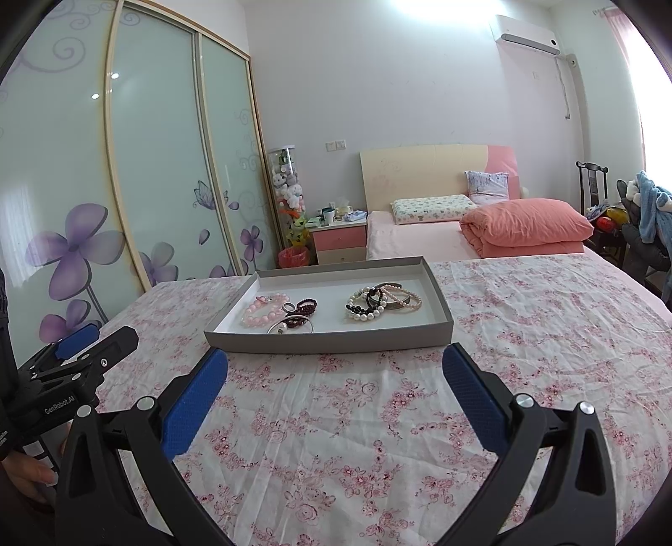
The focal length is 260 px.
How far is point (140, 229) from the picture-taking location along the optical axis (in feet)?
3.07

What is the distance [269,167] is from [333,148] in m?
0.64

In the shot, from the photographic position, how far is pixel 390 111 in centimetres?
192.8

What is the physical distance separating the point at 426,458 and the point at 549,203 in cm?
147.1

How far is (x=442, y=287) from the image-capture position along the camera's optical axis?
0.41 m

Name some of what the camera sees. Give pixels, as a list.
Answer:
- black bead bracelet (370, 298)

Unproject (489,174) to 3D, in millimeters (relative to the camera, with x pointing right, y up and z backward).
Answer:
(1341, 857, -1858)

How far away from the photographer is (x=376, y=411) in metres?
0.22

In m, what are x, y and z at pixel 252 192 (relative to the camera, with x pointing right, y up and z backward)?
(-0.697, 0.665, -2.016)

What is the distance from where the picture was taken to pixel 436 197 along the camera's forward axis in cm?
202.6

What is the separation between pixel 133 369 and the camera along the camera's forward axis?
0.30 m

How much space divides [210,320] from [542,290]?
1.911 ft

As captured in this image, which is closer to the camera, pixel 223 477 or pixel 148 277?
pixel 223 477

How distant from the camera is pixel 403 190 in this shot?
2137mm

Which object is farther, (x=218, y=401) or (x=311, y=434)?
(x=218, y=401)

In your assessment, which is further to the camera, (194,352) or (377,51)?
(377,51)

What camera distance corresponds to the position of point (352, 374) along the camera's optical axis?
0.27 meters

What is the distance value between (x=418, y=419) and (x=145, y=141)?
1.47 meters
